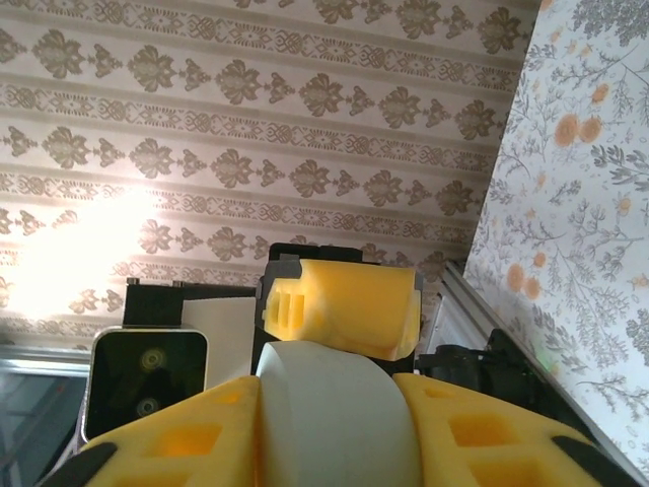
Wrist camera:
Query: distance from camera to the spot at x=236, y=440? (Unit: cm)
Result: around 6.6 cm
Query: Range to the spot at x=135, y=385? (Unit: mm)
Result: around 145 mm
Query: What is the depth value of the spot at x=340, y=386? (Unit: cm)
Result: around 7.4 cm
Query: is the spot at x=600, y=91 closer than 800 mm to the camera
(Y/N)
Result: Y
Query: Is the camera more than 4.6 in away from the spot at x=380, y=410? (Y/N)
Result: N
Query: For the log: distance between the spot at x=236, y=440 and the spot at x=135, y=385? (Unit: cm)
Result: around 9.8 cm
